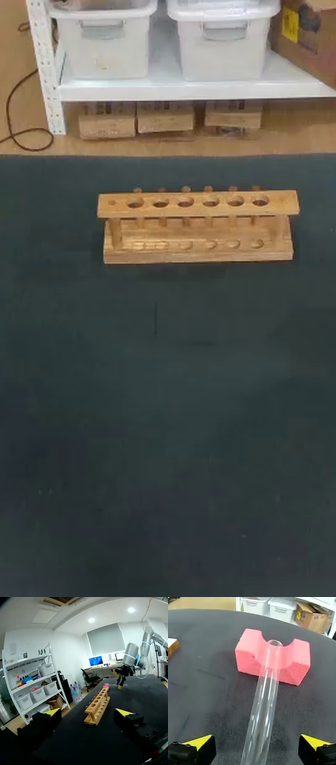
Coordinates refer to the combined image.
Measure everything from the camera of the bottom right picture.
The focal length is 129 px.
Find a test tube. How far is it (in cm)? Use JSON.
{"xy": [263, 690], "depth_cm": 13.5}
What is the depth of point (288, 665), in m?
0.134
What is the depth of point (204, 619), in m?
0.230
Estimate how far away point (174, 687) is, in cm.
14.1
